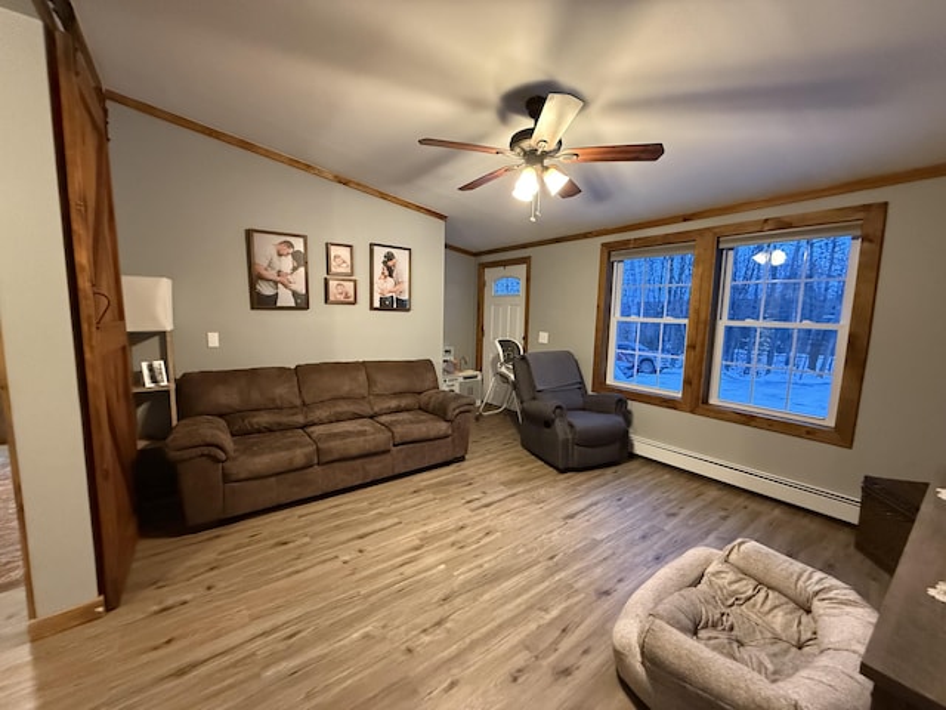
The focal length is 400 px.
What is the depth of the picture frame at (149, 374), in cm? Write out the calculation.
Opposite edges: (146, 361), (150, 387)
Physical span: about 18.9 cm
Apparent span = sqrt((150 - 146)^2 + (387 - 361)^2) = 26 px
Depth = focal length * physical span / apparent span = 400 * 18.9 / 26 = 290.8 cm
